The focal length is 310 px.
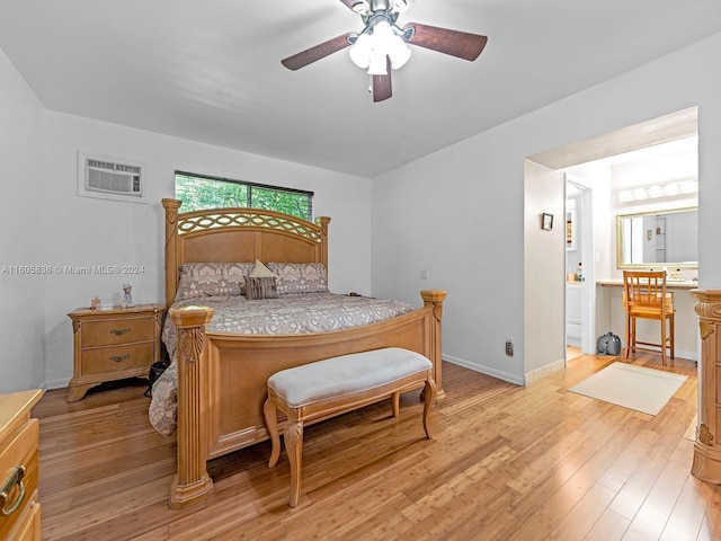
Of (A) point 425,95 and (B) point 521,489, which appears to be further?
(A) point 425,95

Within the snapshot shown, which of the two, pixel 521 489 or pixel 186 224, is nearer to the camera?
pixel 521 489

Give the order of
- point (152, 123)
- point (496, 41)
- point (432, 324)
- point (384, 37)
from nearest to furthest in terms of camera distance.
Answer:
1. point (384, 37)
2. point (496, 41)
3. point (432, 324)
4. point (152, 123)

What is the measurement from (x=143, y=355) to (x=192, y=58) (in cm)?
241

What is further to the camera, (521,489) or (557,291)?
(557,291)

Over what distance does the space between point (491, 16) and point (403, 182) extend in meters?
2.56

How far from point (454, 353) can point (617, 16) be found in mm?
3000

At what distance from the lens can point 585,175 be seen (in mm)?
3887

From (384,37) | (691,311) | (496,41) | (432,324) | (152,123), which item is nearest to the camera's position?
(384,37)

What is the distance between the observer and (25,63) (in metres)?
2.15

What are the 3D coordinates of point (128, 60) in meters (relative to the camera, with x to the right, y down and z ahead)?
(-1.55, -1.40, 2.10)

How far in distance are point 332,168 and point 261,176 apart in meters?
1.01

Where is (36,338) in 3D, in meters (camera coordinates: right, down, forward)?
(-2.69, 0.57, 2.60)

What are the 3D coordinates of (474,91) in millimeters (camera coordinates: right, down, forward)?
(911, -1423, 2502)

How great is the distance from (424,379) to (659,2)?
2421 millimetres

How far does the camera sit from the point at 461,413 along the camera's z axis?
92.6 inches

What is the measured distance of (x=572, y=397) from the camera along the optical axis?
2.62 m

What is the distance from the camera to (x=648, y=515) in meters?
1.40

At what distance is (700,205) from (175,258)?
4190 mm

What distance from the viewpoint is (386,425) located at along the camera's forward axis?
218cm

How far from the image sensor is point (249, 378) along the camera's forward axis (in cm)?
173

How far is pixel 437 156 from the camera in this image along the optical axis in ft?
12.4

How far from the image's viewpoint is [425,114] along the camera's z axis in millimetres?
2871
